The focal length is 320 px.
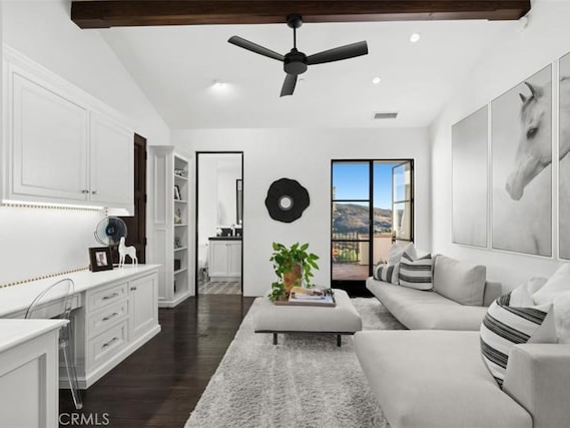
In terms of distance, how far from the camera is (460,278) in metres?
3.20

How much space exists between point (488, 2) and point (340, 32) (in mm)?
1366

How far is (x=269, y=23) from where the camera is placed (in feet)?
10.4

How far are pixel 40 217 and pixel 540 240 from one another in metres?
4.13

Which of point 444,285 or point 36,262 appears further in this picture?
point 444,285

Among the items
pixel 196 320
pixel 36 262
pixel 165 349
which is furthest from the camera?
pixel 196 320

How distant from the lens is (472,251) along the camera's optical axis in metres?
3.81

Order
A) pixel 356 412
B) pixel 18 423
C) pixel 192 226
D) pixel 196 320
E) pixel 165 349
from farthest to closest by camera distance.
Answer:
1. pixel 192 226
2. pixel 196 320
3. pixel 165 349
4. pixel 356 412
5. pixel 18 423

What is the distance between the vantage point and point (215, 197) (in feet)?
23.7

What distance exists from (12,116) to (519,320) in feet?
10.2

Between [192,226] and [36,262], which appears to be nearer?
[36,262]

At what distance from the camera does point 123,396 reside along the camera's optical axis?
229 centimetres

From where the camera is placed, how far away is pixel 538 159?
2.66 metres

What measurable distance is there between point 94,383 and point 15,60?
2298 mm

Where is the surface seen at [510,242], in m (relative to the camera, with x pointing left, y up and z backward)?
(-2.16, -0.27, -3.04)

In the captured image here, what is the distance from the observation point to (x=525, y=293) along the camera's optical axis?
1692 millimetres

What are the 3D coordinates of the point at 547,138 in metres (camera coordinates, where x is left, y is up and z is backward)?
(-2.13, 0.61, -2.56)

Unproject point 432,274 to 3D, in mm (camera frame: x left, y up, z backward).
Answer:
(-1751, -713, -3791)

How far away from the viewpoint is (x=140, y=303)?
3244mm

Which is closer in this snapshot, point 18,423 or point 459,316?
point 18,423

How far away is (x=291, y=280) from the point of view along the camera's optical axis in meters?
3.43

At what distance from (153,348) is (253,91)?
3354 mm

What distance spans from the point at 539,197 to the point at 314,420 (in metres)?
2.49
